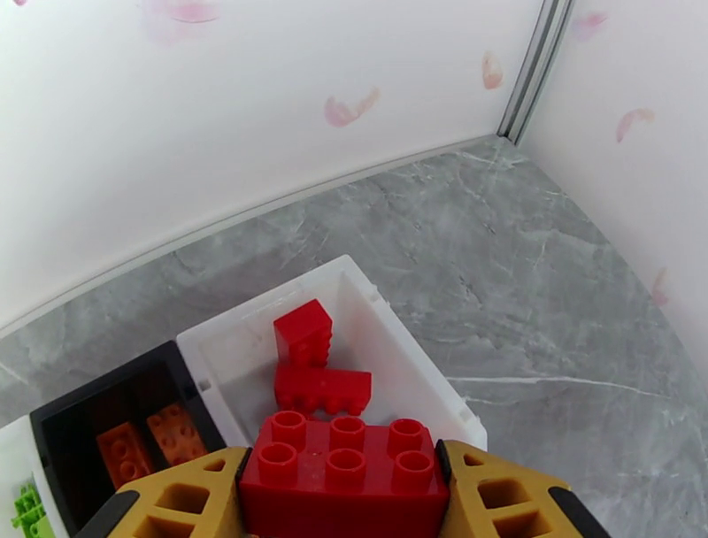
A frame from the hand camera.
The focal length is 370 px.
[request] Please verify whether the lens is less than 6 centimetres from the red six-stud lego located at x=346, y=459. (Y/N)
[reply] N
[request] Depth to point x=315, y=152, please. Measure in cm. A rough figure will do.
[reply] I'd say 37 centimetres.
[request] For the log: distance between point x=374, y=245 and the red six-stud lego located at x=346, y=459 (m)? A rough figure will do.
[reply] Around 0.29 metres.
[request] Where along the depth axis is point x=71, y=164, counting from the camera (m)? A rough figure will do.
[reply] I'd estimate 0.22 metres.
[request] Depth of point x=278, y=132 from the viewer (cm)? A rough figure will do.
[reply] 33 centimetres from the camera.
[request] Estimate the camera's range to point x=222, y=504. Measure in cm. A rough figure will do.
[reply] Point x=222, y=504 sits about 6 centimetres away.
